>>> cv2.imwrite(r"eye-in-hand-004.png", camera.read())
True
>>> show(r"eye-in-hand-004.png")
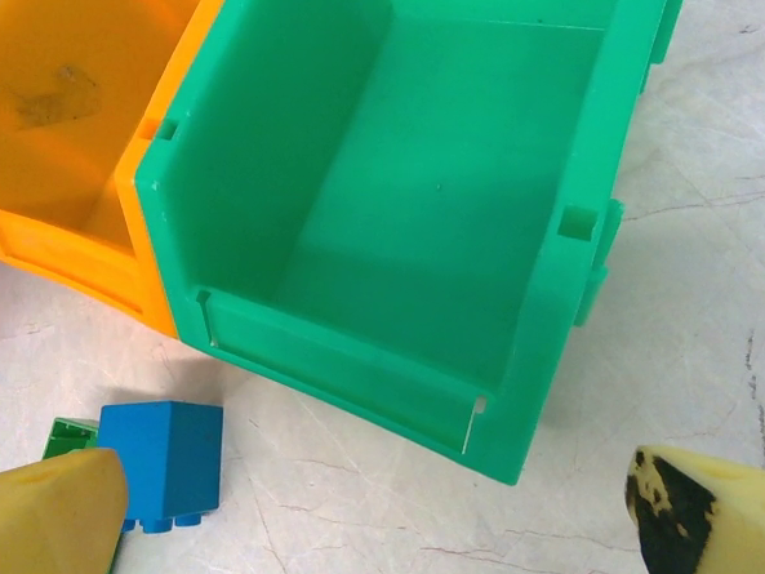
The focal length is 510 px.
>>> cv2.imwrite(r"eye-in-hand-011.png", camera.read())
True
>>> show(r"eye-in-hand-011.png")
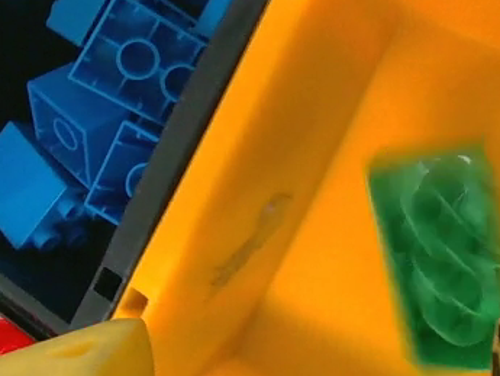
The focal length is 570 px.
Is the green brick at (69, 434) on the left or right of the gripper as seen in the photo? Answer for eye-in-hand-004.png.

left

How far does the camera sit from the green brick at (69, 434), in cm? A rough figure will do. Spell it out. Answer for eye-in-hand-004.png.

twenty centimetres

